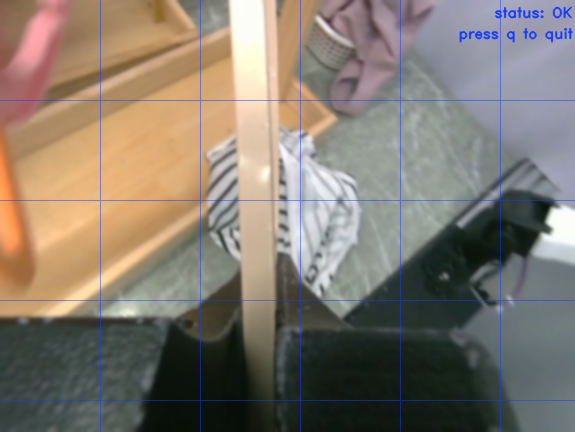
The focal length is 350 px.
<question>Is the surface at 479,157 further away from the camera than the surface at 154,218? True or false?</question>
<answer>true</answer>
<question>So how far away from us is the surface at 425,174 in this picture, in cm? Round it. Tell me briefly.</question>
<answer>It's roughly 64 centimetres from the lens.</answer>
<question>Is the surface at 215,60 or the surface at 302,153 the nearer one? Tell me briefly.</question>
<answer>Looks like the surface at 302,153.</answer>
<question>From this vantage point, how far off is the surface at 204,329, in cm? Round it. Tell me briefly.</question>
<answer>7 centimetres or so.</answer>
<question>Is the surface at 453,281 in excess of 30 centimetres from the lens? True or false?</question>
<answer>true</answer>
